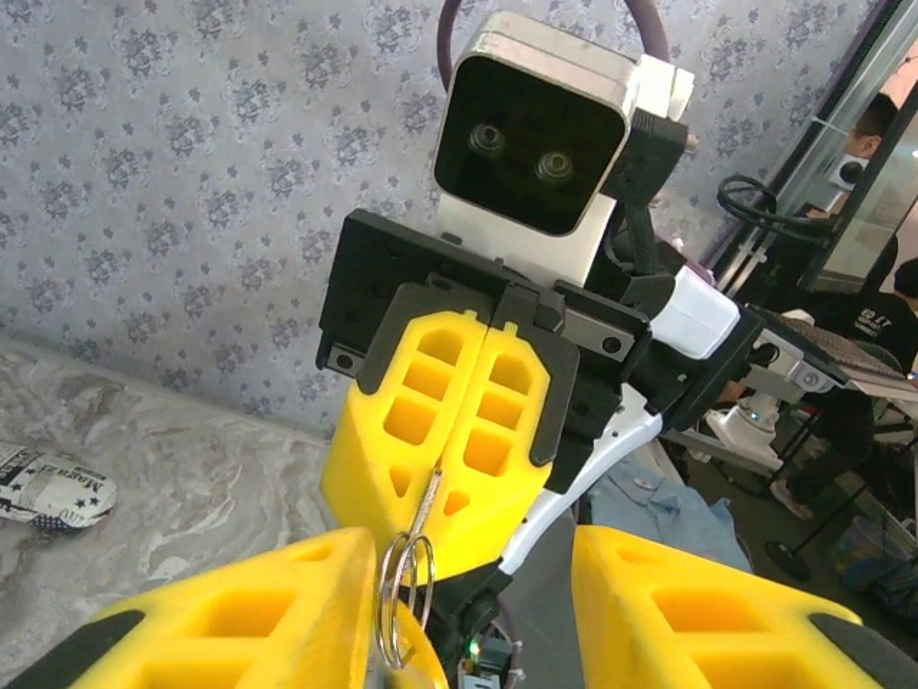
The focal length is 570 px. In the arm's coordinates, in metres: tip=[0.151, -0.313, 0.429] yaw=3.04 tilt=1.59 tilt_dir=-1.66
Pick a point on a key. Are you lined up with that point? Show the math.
Key: at (432, 494)
Spot straight below the gripper: below the picture
Offset right in the picture: about -0.006 m
Offset up in the picture: about 0.025 m
Picture right, in the arm's axes = (cos(yaw), sin(yaw)) = (cos(3.04), sin(3.04)) = (-0.995, 0.101)
Picture up, in the arm's axes = (-sin(yaw), cos(yaw)) = (-0.101, -0.995)
Move = offset right * picture right + offset up * picture up = -0.006 * (-0.995, 0.101) + 0.025 * (-0.101, -0.995) = (0.003, -0.025) m
New position = tip + move = (0.151, -0.313) + (0.003, -0.025) = (0.154, -0.338) m
Length of the move = sqrt(0.003^2 + (-0.025)^2) = 0.025 m
Lined up (within 0.02 m)? 0.025 >= 0.02, so no
